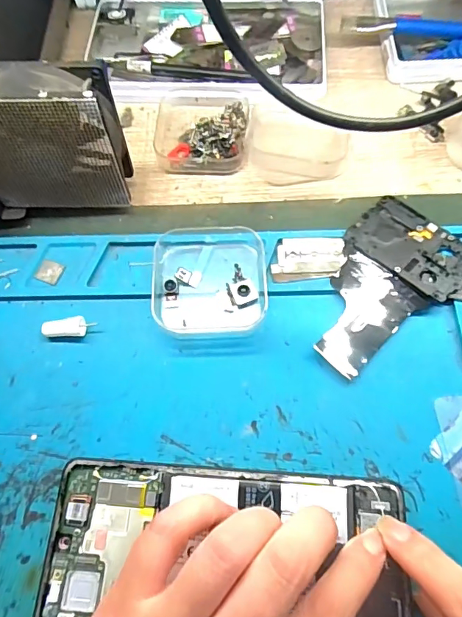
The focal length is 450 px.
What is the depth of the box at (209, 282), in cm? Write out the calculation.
Edges: (151, 282), (267, 282)
Physical span ≈ 6.6 cm
Apparent span = 267 − 151 = 116 px
Distance = focal length × physical span / apparent span = 450 × 6.6 / 116 = 25.6 cm
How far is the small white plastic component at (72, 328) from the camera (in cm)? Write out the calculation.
Edges: (41, 325), (96, 324)
Physical span ≈ 3.1 cm
Apparent span = √((96 − 41)² + (325 − 324)²) = 55 px
Distance = focal length × physical span / apparent span = 450 × 3.1 / 55 = 25.4 cm
